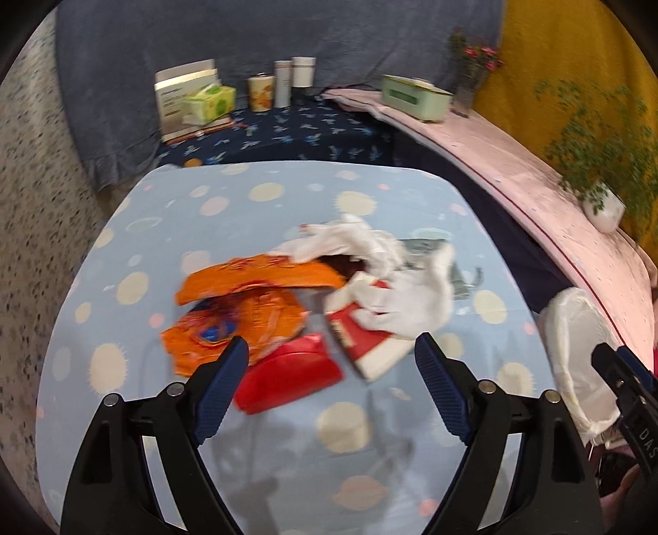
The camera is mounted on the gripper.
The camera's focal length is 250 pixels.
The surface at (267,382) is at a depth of 178 millimetres.
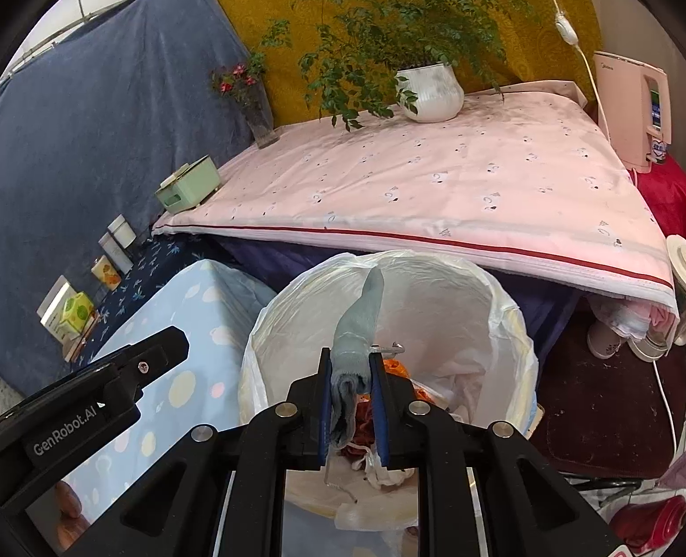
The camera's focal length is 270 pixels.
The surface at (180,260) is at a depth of 777 millimetres.
